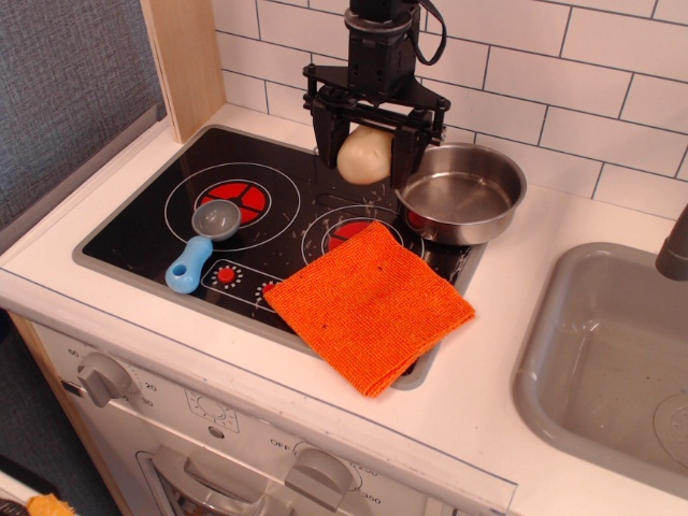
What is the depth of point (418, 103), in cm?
40.2
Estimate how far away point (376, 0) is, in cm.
36.8
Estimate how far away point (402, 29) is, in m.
0.38
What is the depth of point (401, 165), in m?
0.43
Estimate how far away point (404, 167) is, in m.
0.43
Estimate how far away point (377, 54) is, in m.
0.39
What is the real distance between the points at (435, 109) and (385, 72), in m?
0.04
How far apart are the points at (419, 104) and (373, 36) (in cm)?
5.2
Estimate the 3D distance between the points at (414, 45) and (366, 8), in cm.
5.5
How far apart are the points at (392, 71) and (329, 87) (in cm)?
5.4
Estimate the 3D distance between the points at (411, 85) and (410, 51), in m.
0.02
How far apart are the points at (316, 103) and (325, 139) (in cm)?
2.6
